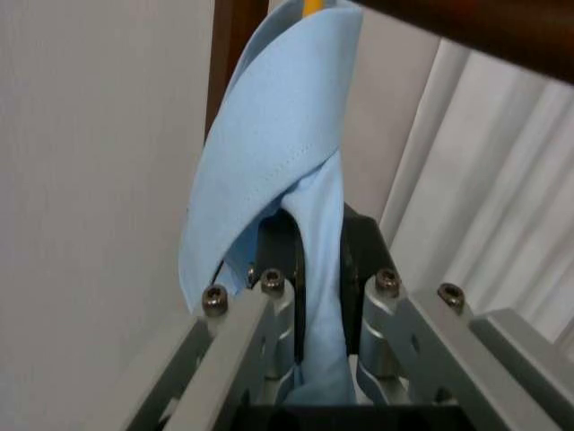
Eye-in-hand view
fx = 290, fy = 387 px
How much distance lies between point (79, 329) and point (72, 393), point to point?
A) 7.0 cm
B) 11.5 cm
B
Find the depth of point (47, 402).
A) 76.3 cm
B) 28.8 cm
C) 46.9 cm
C
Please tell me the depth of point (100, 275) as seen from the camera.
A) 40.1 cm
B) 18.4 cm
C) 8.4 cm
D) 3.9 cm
A
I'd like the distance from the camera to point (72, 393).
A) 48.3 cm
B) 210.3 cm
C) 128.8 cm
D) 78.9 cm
A
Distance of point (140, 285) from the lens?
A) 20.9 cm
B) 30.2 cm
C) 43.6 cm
C
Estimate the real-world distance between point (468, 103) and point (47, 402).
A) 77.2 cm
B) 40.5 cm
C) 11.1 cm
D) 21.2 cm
A
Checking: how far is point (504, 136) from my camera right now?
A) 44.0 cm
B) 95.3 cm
A
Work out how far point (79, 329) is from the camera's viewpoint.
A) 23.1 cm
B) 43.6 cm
B
